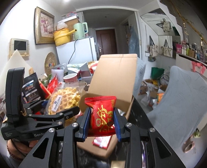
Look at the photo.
### Say the depth of the spot at (135, 46).
167.7 centimetres

### What is the distance between the camera and the red packet at (103, 117)?
9.7 centimetres

### which one closer to camera, the spot at (38, 88) or the spot at (92, 138)?
the spot at (92, 138)

### Between the spot at (104, 100) and the spot at (80, 119), which is at greater depth?
the spot at (104, 100)

### I'm trying to figure out if the spot at (117, 117) or the spot at (75, 55) is closer to the camera. Which?
the spot at (117, 117)

### If you measured straight from the spot at (117, 117) to the red packet at (103, 117) with a ruler, what would you get?
1.8 centimetres

### How far does the spot at (80, 119) sit from the spot at (38, 88)?
40.7 centimetres

